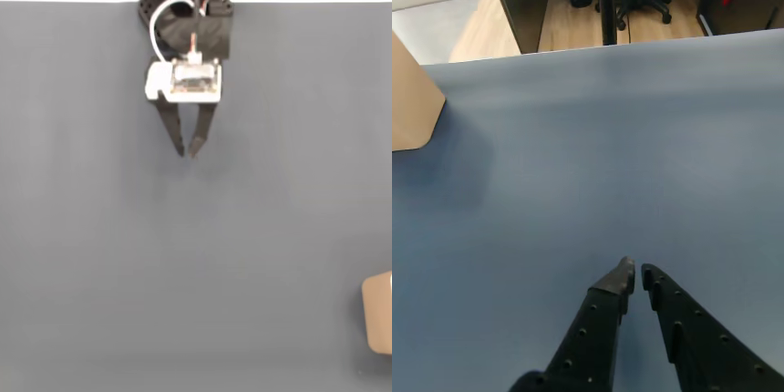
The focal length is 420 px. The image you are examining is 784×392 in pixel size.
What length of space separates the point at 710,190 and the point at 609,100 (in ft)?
0.265

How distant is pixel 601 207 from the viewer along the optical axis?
0.620 feet

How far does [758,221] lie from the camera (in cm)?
17.2

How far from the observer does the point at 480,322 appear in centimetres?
16.4

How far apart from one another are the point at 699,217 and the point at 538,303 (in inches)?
3.09

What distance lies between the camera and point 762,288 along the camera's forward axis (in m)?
0.154

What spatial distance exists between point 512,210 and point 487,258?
2.7 centimetres

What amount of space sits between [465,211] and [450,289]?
0.136ft

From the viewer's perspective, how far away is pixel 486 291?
17.2 centimetres

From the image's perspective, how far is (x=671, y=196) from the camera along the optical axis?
0.187 m

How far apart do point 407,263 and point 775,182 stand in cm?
18.1

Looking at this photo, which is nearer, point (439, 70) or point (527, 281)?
point (527, 281)

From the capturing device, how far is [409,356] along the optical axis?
15.8 cm

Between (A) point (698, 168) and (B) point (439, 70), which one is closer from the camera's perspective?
(A) point (698, 168)

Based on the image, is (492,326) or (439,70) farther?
(439,70)

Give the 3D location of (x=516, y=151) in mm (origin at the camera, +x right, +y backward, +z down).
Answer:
(-38, -217, -23)

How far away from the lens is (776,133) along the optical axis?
19.9cm

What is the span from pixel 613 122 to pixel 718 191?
6.9 centimetres

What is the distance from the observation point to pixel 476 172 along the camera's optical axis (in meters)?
0.212

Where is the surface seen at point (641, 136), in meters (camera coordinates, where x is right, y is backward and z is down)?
(0.027, -0.210, -0.031)

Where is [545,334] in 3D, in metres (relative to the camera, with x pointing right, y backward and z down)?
(-0.017, -0.157, 0.055)
